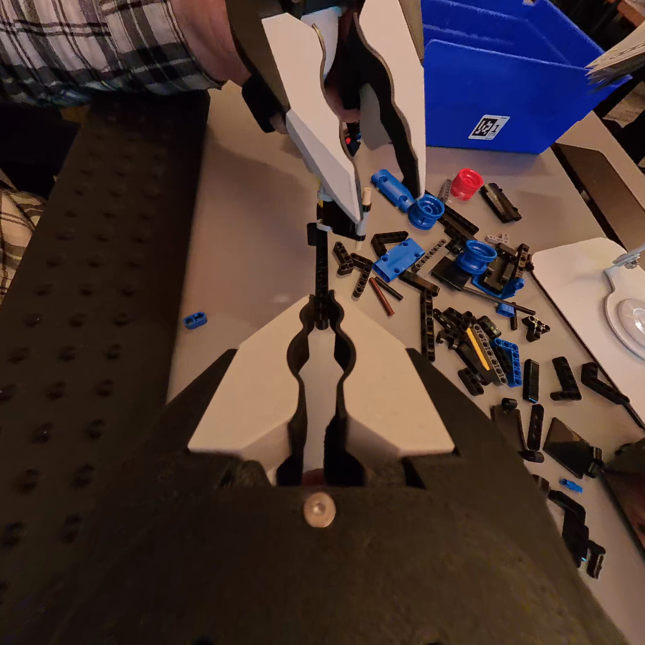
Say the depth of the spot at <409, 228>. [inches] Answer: Somewhere near 11.4in.
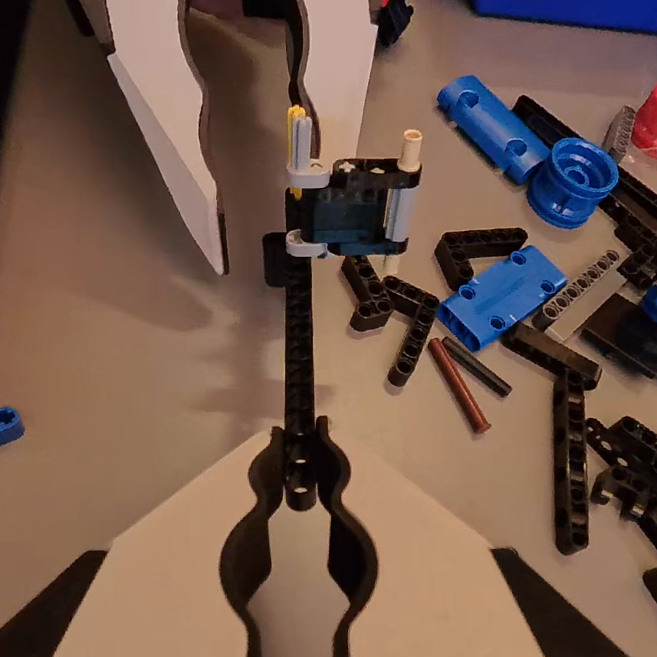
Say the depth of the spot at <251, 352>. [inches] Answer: Somewhere near 8.6in.
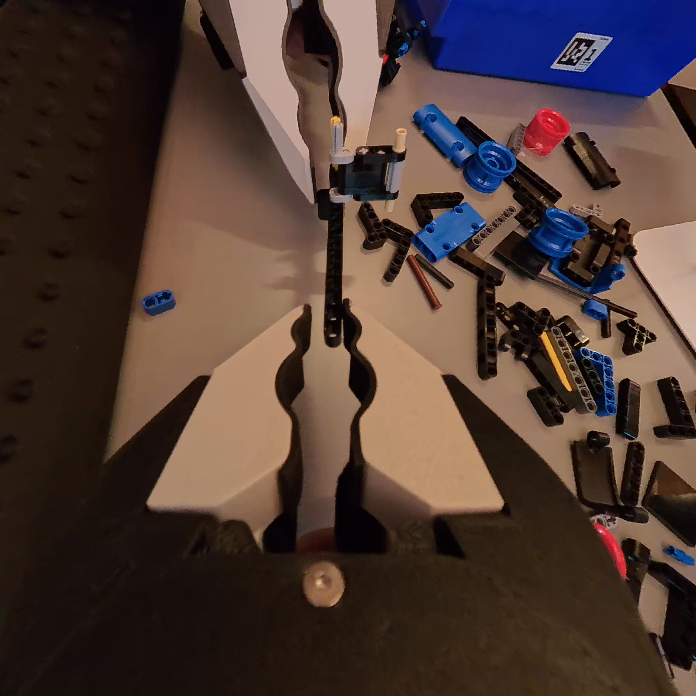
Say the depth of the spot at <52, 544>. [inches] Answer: Somewhere near 4.7in.
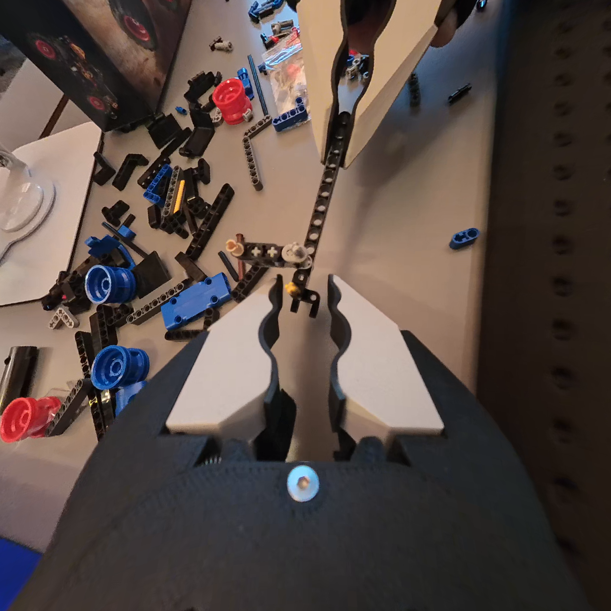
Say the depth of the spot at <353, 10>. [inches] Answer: Somewhere near 5.5in.
